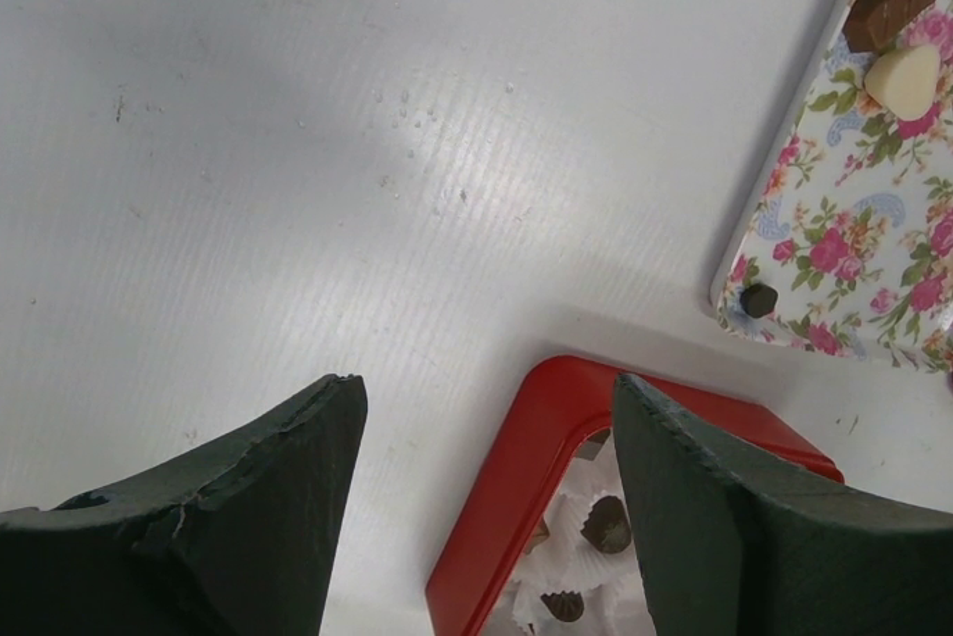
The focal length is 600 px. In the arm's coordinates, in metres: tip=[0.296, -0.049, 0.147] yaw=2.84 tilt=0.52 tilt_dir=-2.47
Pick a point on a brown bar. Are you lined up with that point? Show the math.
Brown bar: at (888, 6)
Spot straight below the gripper: (394, 226)
Error right in the image ≈ 0.222 m
Error up in the image ≈ 0.087 m
Image right, in the arm's axes = (cos(yaw), sin(yaw)) = (cos(2.84), sin(2.84)) = (-0.955, 0.297)
Image up, in the arm's axes = (-sin(yaw), cos(yaw)) = (-0.297, -0.955)
Move = error right · image right + error up · image up = 0.222 · (-0.955, 0.297) + 0.087 · (-0.297, -0.955) = (-0.238, -0.017) m
New position = tip + move = (0.296, -0.049) + (-0.238, -0.017) = (0.058, -0.066) m
Distance to move = √((-0.238)² + (-0.017)²) = 0.239 m
Lined up (within 0.02 m)? 0.239 ≥ 0.02, so no
